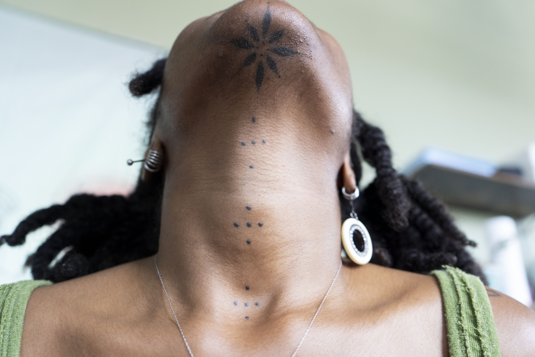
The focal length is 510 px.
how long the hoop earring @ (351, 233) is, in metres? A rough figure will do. Roughly 0.05 metres.
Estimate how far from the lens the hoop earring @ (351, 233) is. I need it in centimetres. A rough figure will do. About 32 centimetres from the camera.
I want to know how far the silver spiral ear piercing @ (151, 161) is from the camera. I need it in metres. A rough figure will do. It's 0.33 metres away.
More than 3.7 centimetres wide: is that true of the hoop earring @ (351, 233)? Nope
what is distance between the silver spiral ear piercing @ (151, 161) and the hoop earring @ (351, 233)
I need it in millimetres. Just about 137 millimetres.
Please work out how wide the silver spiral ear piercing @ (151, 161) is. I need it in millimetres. Approximately 14 millimetres.
